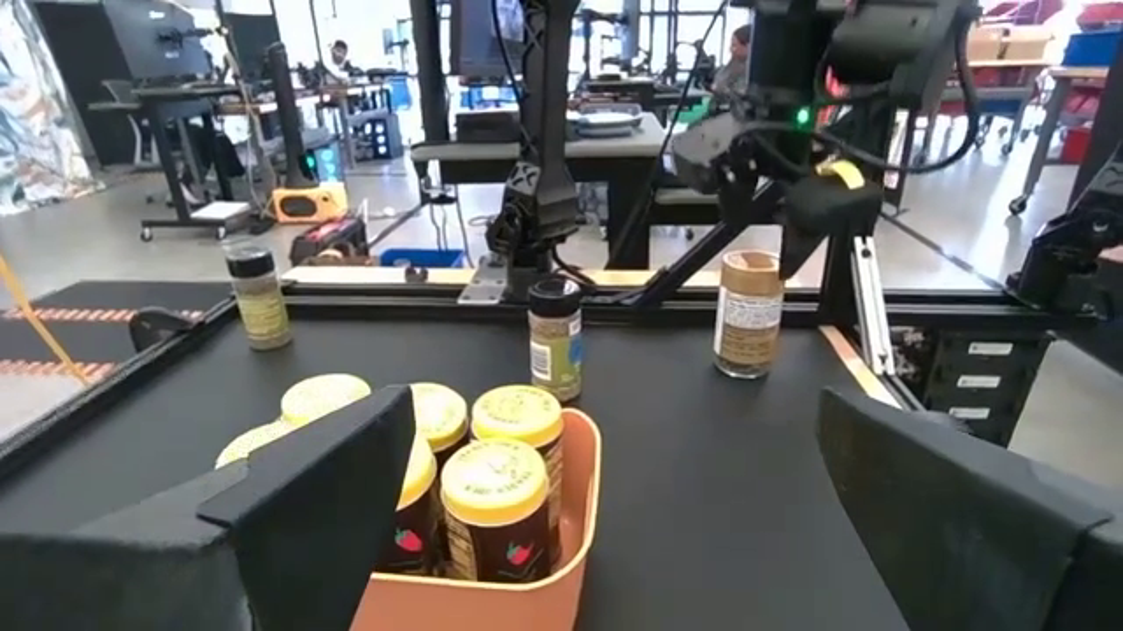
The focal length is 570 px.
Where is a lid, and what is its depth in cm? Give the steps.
Location: (493, 479)
Opposite edges: (441, 482), (548, 482)
Span in the image = 548 − 441 = 107 px
Real span ≈ 4.9 cm
Depth = focal length × real span ÷ span in the image = 570 × 4.9 ÷ 107 = 26.1 cm
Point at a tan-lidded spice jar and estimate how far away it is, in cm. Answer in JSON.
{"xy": [411, 558], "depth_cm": 27.3}
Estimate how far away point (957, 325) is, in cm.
63.4
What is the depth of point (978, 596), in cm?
7.1
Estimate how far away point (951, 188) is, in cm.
429.1
